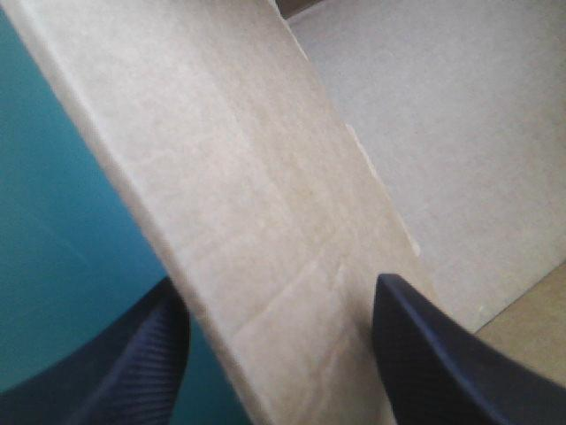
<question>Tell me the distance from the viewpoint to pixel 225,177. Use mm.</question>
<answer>The camera is separated from pixel 225,177 by 102 mm.</answer>
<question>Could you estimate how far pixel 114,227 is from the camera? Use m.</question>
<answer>Relative to the camera, pixel 114,227 sits at a depth of 0.320 m.</answer>
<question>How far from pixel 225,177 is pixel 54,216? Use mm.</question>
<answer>Pixel 54,216 and pixel 225,177 sit about 265 mm from each other.</answer>
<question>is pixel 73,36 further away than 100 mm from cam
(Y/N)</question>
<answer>N</answer>
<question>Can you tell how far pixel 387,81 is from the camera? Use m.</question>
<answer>Measured from the camera, pixel 387,81 is 0.359 m away.</answer>
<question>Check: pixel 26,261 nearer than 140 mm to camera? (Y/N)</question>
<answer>N</answer>
